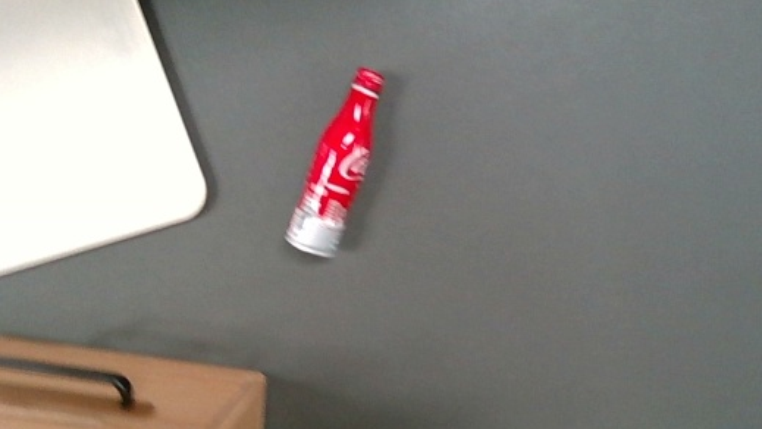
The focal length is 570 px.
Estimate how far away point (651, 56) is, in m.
0.575
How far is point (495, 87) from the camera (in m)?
0.582
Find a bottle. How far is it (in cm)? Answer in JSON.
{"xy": [344, 150], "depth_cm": 54.9}
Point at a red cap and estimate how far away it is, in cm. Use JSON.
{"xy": [367, 80], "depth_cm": 54.3}
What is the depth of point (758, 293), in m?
0.637
